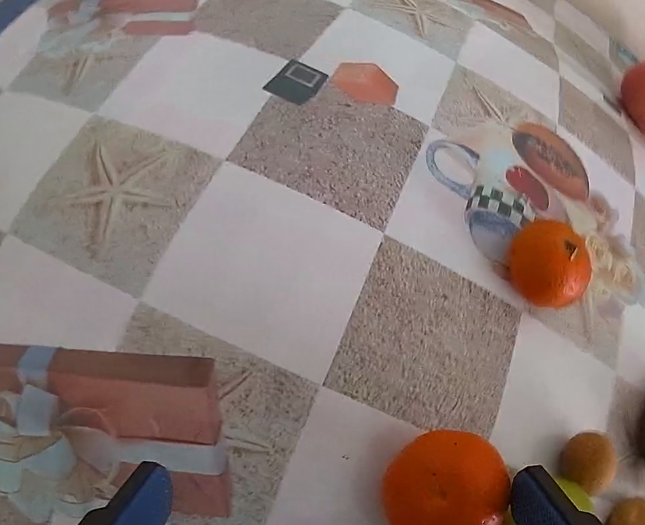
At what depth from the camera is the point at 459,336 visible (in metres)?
0.143

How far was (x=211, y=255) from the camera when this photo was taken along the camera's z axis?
13.5 centimetres

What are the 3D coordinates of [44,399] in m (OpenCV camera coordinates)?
(-0.092, 0.039, 0.105)

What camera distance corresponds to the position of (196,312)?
12.7 centimetres

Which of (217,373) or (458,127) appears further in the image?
(458,127)

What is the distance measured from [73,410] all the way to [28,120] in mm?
129

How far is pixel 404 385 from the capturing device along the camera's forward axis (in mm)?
132

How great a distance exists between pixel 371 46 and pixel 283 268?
13.0 cm

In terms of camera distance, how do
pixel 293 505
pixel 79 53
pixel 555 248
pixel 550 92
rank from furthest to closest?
1. pixel 550 92
2. pixel 79 53
3. pixel 555 248
4. pixel 293 505

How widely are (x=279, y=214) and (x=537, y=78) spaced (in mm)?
193

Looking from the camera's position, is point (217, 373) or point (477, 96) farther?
point (477, 96)

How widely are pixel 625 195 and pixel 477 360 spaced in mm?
159

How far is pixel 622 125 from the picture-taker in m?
0.226

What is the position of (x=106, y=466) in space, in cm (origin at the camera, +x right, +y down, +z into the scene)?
(-6.9, 6.0, 10.2)

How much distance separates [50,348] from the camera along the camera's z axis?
0.112 metres

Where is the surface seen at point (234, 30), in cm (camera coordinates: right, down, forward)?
(-4.3, -11.6, 17.5)

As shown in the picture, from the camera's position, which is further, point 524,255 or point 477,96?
point 477,96

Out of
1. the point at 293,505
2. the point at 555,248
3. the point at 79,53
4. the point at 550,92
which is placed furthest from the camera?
the point at 550,92

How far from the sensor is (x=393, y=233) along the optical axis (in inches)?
5.99

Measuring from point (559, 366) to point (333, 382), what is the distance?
100mm

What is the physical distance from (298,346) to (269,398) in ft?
0.064

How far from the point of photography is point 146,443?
0.108 metres

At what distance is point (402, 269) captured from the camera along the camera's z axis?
14.8 centimetres
